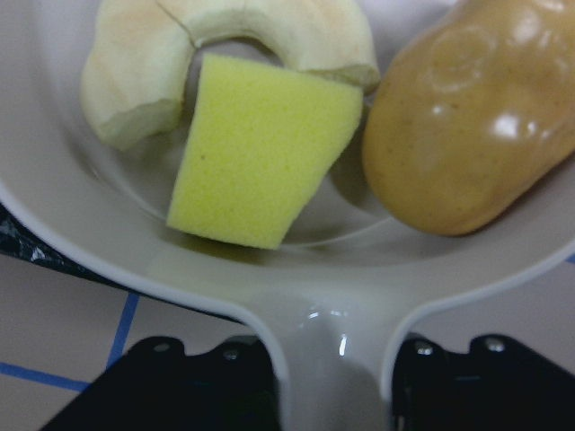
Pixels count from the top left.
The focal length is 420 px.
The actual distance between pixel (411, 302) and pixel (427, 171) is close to 4.3 cm.
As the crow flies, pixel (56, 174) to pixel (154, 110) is 4.0 cm.
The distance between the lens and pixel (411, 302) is 12.8 cm.
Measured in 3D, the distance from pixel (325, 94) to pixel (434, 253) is 6.9 cm.
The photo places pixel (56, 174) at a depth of 14.4 cm.
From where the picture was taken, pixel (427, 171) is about 13.9 cm away.
